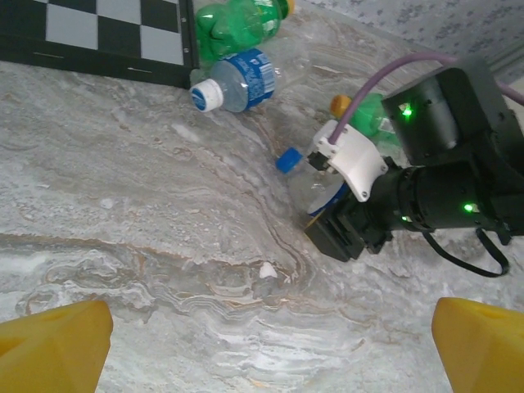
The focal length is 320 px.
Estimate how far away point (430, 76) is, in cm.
21.9
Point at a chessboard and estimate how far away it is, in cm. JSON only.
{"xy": [141, 40], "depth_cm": 32.2}
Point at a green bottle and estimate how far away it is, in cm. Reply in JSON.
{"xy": [233, 26], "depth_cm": 36.8}
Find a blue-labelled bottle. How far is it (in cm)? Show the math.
Position in the image: (246, 78)
Edges: (238, 53), (262, 102)
Apparent size = sqrt((262 - 238)^2 + (102 - 53)^2) = 55 px
Real size: about 5.8 cm
Depth = focal length * real size / apparent size = 320 * 5.8 / 55 = 33.7 cm
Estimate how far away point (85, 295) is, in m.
0.275
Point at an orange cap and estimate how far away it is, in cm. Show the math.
Position in the image: (339, 100)
Edges: (333, 114), (345, 95)
Apparent size = sqrt((345 - 333)^2 + (114 - 95)^2) = 22 px
Real size: about 2.9 cm
Depth = focal length * real size / apparent size = 320 * 2.9 / 22 = 42.2 cm
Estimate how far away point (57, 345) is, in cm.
7.2
